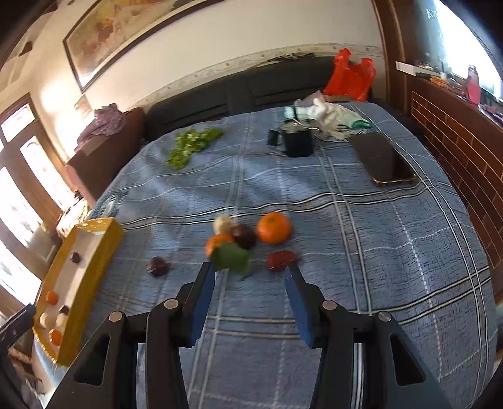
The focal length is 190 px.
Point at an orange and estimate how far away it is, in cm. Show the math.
Location: (273, 227)
Opposite edges: (257, 228), (290, 228)
Apparent size = 290 - 257 = 33 px
True size: about 3.9 cm
Distance = focal length * true size / apparent size = 190 * 3.9 / 33 = 22.5 cm
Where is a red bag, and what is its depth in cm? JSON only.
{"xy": [353, 80], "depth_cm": 71.1}
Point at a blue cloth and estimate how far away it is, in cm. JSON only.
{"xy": [399, 249], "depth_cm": 16.3}
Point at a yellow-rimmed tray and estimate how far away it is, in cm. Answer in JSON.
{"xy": [95, 239], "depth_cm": 35.3}
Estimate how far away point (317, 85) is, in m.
1.056
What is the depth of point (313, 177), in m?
0.271
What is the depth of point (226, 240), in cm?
21.8
